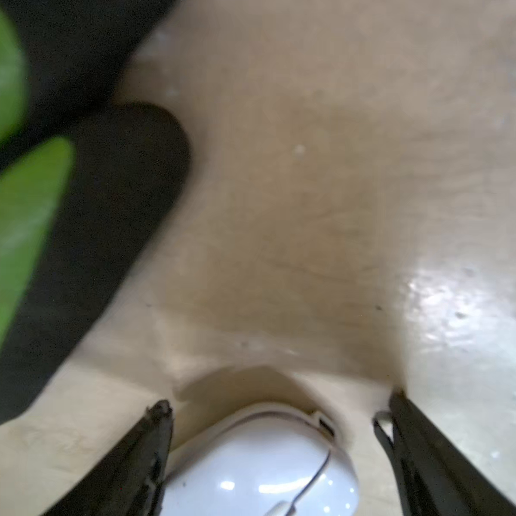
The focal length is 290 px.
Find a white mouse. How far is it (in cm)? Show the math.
Pixel: (268, 463)
Endpoints: (169, 459), (349, 459)
Size in the image = 349 − 169 = 180 px
Physical size ≈ 5.5 cm
Depth = focal length × physical size / size in the image = 290 × 5.5 / 180 = 8.9 cm
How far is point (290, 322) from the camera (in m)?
0.078
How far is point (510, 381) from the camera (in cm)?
8.1
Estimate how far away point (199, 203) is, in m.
0.065
